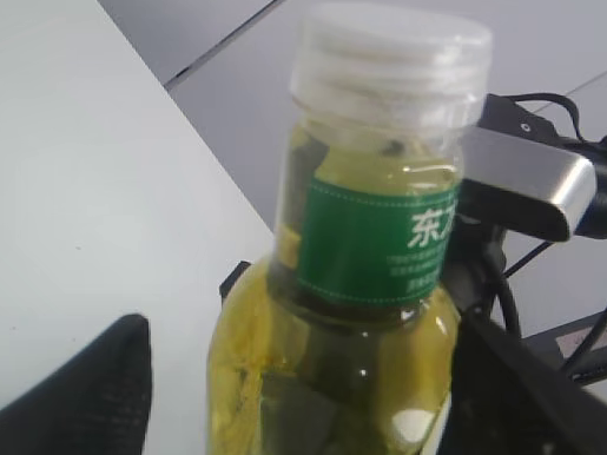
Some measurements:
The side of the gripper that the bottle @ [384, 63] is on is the right.
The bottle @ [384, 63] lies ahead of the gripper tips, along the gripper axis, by 1 centimeter.
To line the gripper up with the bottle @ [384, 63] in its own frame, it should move 1.5 cm right and 5.8 cm up.
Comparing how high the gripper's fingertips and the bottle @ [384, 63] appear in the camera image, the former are lower.
